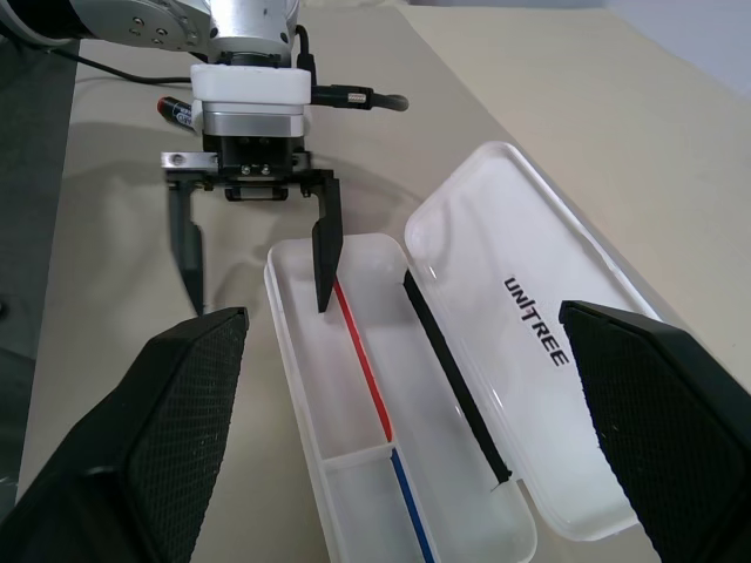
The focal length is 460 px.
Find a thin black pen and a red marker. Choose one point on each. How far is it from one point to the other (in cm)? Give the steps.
Thin black pen: pixel (457, 378), depth ≈ 26.3 cm
Red marker: pixel (177, 114), depth ≈ 36.9 cm
Gap across the image ≈ 27.9 cm
Depth gap = 36.9 − 26.3 = 10.6 cm
Distance = √(gap across the image² + depth gap²) = √(27.9² + 10.6²) = 29.8 cm
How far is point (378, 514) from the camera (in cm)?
21.0
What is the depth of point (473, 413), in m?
0.250
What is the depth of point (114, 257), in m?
0.297
